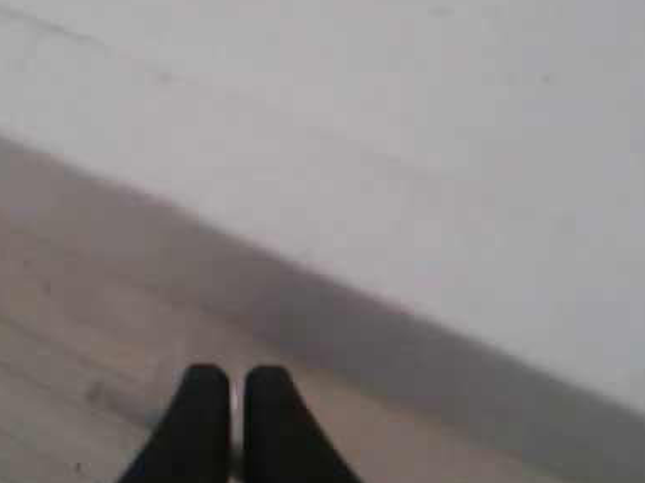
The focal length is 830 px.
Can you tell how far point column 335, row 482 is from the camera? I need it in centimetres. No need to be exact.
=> ~9 cm
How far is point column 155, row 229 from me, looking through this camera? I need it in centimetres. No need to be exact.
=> ~10 cm
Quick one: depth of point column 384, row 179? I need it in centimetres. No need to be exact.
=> ~9 cm
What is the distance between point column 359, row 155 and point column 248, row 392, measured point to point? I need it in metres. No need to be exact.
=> ~0.04 m
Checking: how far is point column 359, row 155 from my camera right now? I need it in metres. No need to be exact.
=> ~0.09 m
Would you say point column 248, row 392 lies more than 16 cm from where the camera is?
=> no
